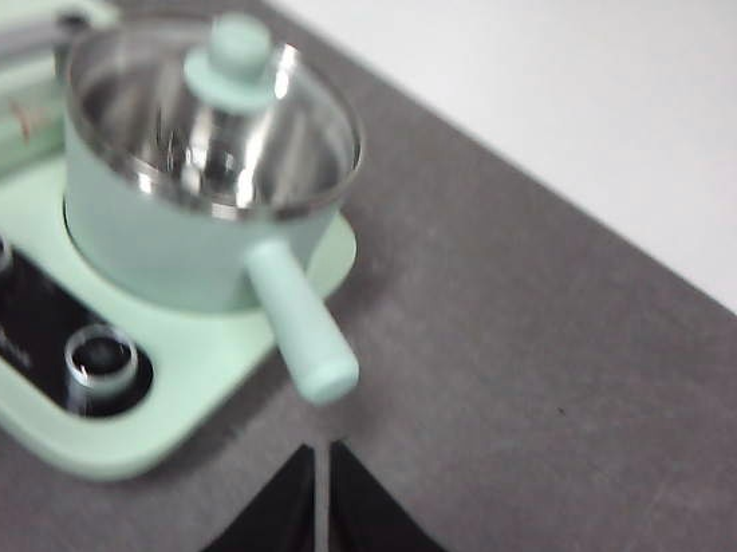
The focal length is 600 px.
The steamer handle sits 0.29 meters from the camera.
